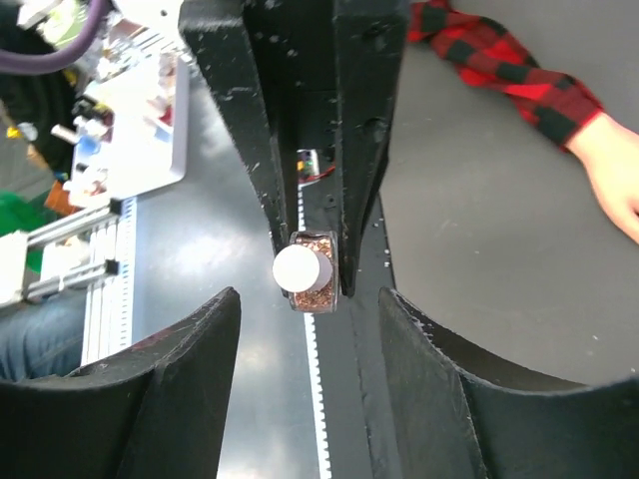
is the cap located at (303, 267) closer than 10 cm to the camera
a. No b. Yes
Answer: a
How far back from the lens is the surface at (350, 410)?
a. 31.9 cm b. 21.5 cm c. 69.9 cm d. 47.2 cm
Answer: d
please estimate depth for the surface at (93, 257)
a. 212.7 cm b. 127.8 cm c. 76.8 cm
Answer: c
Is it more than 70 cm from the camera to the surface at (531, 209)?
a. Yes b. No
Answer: b
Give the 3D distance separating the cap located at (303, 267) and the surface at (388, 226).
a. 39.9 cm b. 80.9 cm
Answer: a
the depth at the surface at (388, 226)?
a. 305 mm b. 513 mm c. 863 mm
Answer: b
